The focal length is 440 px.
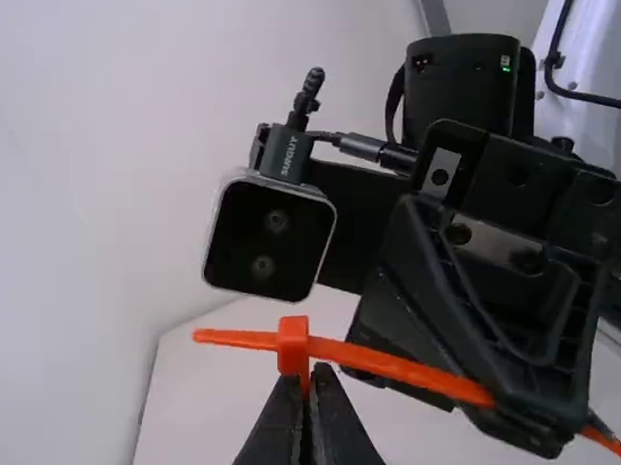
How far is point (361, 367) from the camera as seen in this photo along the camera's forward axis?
0.09 meters

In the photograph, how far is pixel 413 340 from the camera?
0.387ft

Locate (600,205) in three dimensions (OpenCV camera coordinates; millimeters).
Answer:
(91, -9, 138)

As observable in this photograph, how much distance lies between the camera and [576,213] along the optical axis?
14.0 centimetres

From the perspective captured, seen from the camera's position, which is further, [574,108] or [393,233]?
[574,108]

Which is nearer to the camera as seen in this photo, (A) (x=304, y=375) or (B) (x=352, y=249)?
(A) (x=304, y=375)

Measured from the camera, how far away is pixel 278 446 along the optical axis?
0.06 m

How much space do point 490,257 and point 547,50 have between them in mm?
217

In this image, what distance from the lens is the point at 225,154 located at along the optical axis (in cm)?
87.3

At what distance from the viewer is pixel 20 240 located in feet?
2.28

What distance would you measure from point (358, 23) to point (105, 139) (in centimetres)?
52.4

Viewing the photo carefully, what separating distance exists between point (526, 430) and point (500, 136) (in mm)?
103

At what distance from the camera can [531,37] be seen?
0.86 metres

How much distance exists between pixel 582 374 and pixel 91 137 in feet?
2.89

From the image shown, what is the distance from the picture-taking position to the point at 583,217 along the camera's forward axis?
0.14 metres

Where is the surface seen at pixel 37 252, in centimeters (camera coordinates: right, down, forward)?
(-45.5, 3.4, 72.3)

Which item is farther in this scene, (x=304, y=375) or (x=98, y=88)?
(x=98, y=88)

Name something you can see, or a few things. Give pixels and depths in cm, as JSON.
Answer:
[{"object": "strap", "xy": [386, 365], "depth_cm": 9.3}]
